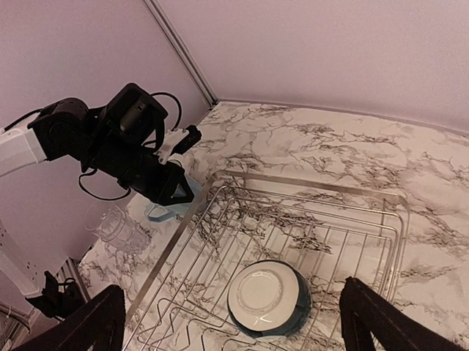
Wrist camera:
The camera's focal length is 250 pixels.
**Question:** quick one: does the bowl @ (269,296) move right or left to get to the light blue mug?
**Answer:** left

**Question:** Ignoring horizontal offset, is the light blue mug down or up from the bowl @ (269,296) in the frame?
**Answer:** up

**Question:** Determine whether a 21 inches forward translation of the gripper moves the fingertips beyond the point level with the light blue mug.
**Answer:** yes

**Question:** Seen from the camera, does the light blue mug appear closer or farther than the bowl @ (269,296)?
**Answer:** farther

